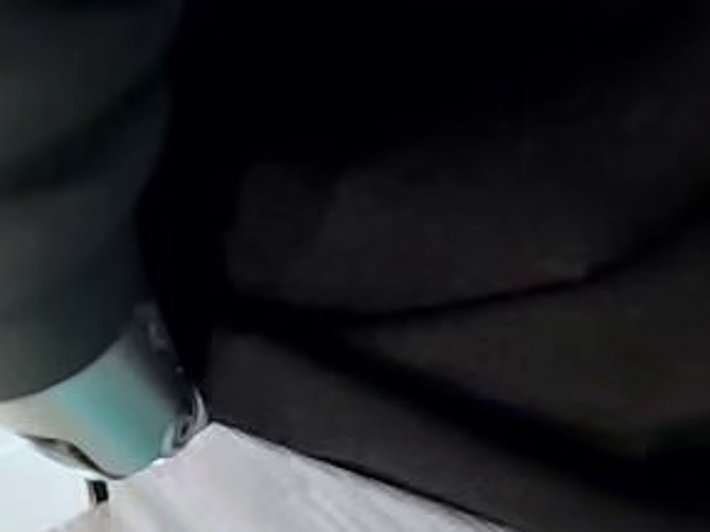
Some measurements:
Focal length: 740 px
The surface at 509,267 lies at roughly 3.3 inches from the camera.
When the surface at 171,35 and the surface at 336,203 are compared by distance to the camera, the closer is the surface at 171,35.
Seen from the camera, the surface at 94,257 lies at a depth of 2.7 inches.
